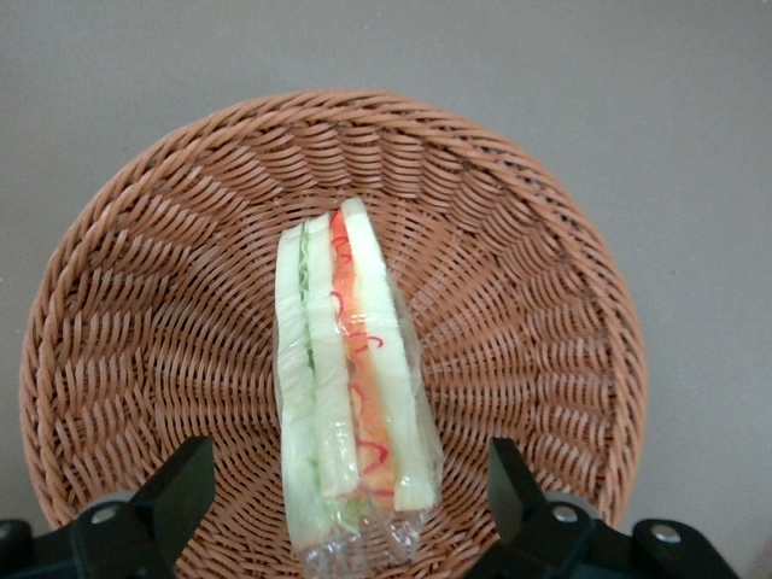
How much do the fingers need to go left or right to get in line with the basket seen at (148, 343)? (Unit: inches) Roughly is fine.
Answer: 5in to the left
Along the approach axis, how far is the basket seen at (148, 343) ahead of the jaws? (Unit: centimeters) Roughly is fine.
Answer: about 10cm
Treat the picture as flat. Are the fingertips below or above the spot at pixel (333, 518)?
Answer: above
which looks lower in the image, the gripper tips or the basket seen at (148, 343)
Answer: the gripper tips
